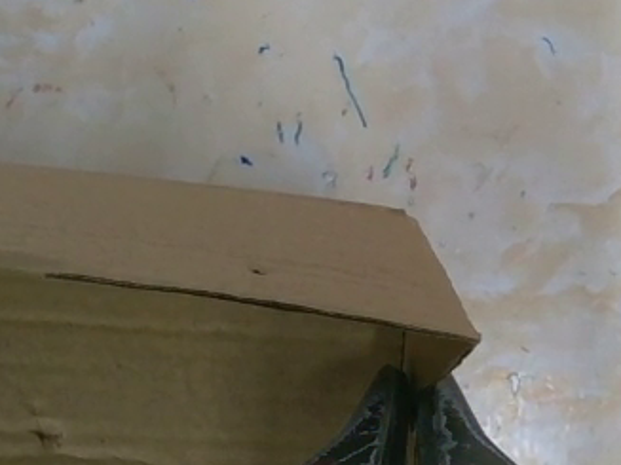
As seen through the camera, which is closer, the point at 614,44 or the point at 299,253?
the point at 299,253

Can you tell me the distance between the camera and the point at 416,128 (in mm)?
257

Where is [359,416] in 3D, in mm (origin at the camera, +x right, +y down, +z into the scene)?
(7, 26, 115)

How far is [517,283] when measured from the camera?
25.0 cm

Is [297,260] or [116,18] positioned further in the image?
[116,18]

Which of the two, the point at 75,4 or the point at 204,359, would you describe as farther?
the point at 75,4

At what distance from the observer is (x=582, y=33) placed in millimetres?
260

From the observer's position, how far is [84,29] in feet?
0.859

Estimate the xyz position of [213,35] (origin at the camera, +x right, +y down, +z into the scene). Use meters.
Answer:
(-0.028, -0.060, 0.261)

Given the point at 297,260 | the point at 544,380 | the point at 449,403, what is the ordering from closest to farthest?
the point at 449,403 → the point at 297,260 → the point at 544,380

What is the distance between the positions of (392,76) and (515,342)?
0.300 ft

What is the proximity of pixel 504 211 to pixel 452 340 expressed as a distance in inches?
5.16

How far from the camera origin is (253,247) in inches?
5.83

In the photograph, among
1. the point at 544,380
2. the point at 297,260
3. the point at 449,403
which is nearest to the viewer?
the point at 449,403

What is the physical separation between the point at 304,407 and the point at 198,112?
0.133 meters

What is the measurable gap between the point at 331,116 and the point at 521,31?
68 millimetres

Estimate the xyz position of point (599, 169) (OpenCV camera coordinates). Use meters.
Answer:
(0.093, -0.020, 0.254)

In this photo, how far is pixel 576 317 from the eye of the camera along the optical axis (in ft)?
0.814

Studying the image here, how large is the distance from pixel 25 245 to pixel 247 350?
3.9cm

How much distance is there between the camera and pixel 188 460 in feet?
0.492

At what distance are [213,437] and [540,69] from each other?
16.8cm

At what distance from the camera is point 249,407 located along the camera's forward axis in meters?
0.148

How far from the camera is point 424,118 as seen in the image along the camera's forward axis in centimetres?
25.7
